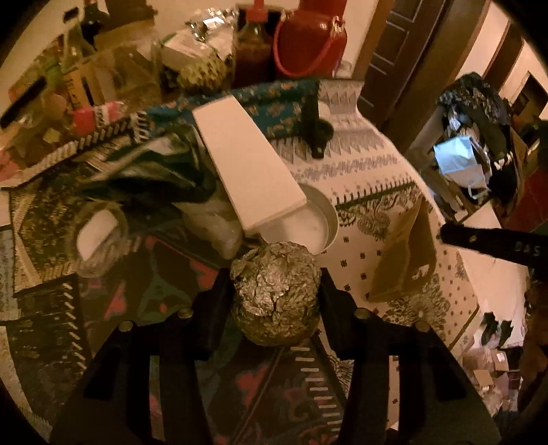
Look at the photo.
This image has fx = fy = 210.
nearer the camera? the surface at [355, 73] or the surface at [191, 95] The surface at [191, 95].
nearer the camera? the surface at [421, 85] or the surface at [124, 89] The surface at [124, 89].
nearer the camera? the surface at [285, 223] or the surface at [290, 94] The surface at [285, 223].
